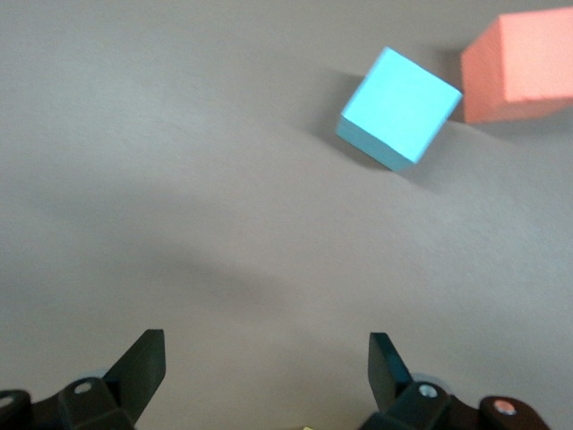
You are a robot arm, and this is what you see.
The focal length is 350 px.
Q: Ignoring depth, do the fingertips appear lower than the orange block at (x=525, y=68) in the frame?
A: yes
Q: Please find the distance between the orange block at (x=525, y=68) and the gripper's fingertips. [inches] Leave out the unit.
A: 9.8
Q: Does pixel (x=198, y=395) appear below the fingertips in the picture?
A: yes
